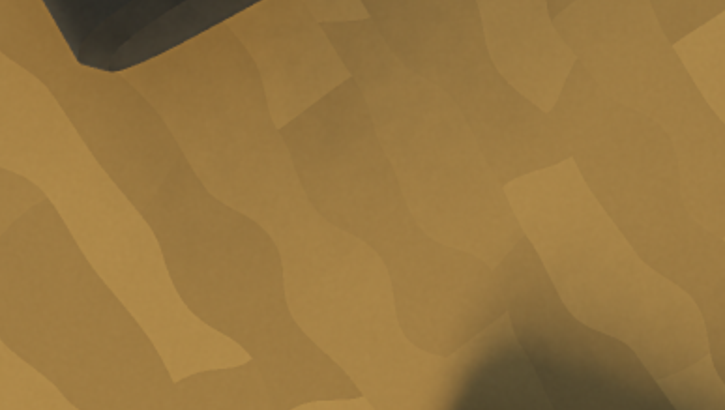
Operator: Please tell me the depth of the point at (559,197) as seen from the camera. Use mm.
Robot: 189 mm.
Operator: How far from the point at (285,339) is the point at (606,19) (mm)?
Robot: 66 mm.
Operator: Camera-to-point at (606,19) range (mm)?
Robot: 193 mm.
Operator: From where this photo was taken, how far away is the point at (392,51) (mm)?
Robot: 184 mm.
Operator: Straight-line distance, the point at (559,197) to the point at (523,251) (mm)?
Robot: 10 mm.
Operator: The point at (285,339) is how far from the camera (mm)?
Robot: 178 mm.
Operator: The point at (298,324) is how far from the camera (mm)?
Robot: 178 mm.
